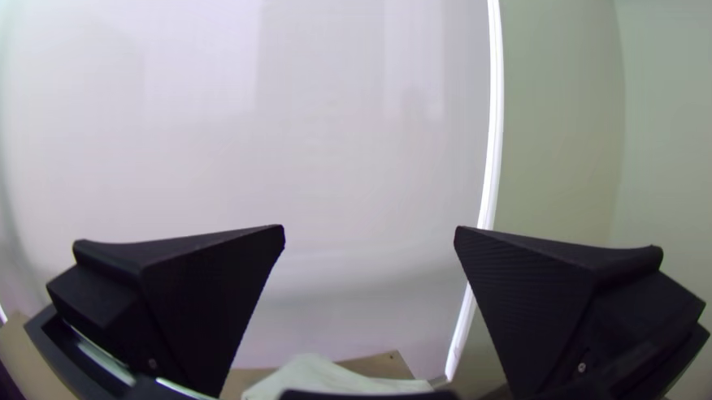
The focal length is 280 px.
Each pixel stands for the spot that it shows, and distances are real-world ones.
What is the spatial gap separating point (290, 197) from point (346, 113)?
0.598 ft

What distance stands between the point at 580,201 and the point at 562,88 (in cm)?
28.2

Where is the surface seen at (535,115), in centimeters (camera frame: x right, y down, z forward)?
(39.5, -17.5, 50.2)

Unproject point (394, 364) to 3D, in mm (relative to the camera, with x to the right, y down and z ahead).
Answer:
(74, 350, 509)

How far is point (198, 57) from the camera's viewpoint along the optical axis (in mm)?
375

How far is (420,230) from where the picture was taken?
60.0cm

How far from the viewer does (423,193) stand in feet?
1.887

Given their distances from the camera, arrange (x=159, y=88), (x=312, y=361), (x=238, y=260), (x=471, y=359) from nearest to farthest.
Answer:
(x=238, y=260) → (x=159, y=88) → (x=312, y=361) → (x=471, y=359)

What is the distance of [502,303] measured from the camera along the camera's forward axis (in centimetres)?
7.4

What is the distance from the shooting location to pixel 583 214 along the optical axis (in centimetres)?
53.9

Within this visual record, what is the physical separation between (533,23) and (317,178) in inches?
24.38

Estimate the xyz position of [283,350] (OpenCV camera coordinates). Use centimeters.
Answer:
(-17.4, 36.3, 58.3)

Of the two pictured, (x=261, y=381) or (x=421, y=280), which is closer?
(x=261, y=381)

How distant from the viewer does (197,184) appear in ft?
1.453

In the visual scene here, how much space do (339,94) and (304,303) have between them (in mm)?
429

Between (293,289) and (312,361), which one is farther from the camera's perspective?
(293,289)

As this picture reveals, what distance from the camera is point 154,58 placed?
349 millimetres

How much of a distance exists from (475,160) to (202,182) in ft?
1.874

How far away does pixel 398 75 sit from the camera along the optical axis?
1.583 feet

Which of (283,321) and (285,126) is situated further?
(283,321)

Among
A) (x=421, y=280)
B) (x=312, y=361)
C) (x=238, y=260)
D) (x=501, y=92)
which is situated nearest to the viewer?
(x=238, y=260)

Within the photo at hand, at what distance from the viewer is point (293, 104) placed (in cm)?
44.9

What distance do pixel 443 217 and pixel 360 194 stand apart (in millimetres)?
208
